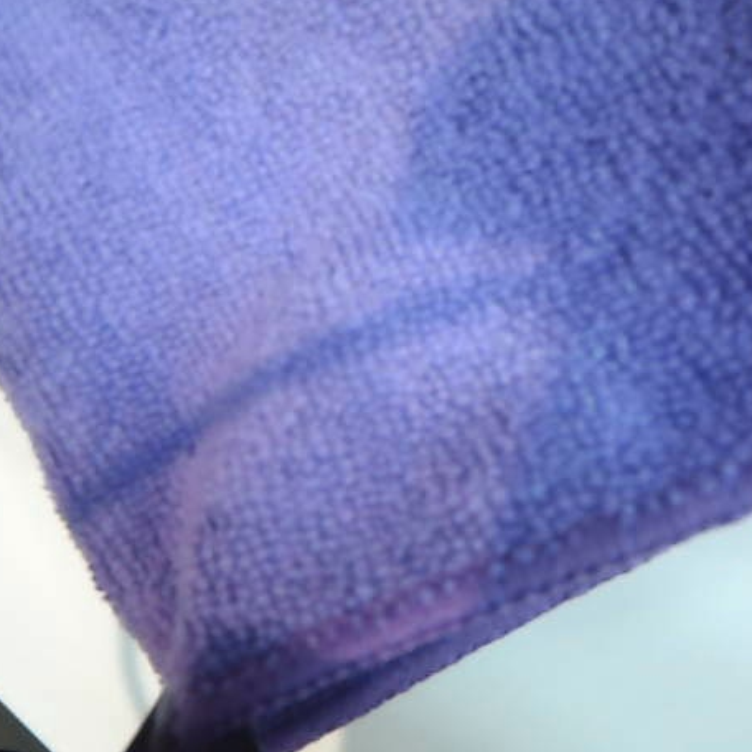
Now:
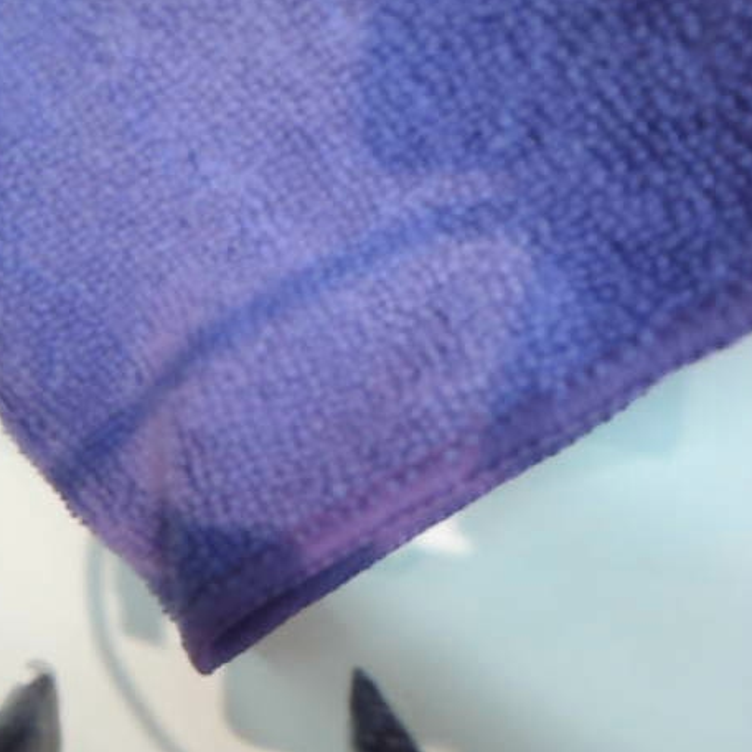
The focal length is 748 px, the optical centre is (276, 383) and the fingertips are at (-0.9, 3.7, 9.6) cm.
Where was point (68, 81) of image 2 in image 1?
[179, 153]
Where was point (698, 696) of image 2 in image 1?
out of view
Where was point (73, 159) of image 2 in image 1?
[171, 225]
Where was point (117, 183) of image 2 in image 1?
[210, 254]
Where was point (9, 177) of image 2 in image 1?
[103, 232]
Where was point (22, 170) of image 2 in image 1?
[117, 228]
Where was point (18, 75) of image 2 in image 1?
[131, 139]
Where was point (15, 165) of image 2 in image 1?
[112, 222]
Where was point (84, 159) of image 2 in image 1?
[182, 227]
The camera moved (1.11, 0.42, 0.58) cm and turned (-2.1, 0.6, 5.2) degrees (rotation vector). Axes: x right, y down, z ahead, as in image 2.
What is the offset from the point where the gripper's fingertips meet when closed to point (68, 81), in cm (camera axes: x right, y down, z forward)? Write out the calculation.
Same point in image 1: (179, 153)
Lens distortion: small
With the camera's turn undone = (179, 153) rotated by (2.1, -0.6, -5.2) degrees = (148, 133)
Parallax in x = 148 - 68 = 80 px
Pixels from centre = 148 - 276 = -128 px
Depth = (focal length * move right - pixels from centre * move ahead) / parallax = (748 * 1.11 - (-128) * 0.58) / 80 = (830.28 - (-74.24)) / 80 = 904.52 / 80 = 11.3 cm
Right of the camera = (x - centre x) * depth / focal length = (68 - 276) * 11.3 / 748 = -3.1 cm
Down from the camera = (y - centre y) * depth / focal length = (81 - 383) * 11.3 / 748 = -4.6 cm
Offset = (right, down, depth) - fingertips = (-3.1, -4.6, 11.3) - (-0.9, 3.7, 9.6) = (-2.2, -8.3, 1.7) cm
Between the fingers? no
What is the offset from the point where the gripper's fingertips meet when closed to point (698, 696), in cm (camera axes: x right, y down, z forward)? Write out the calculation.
Same point in image 1: out of view, so can't triangulate
Depth by eye: about 11.3 cm
Right of the camera = (x - centre x) * depth / focal length = (698 - 276) * 11.3 / 748 = 6.4 cm
Down from the camera = (y - centre y) * depth / focal length = (696 - 383) * 11.3 / 748 = 4.7 cm
Offset = (right, down, depth) - fingertips = (6.4, 4.7, 11.3) - (-0.9, 3.7, 9.6) = (7.3, 1.0, 1.7) cm
Between the fingers? no
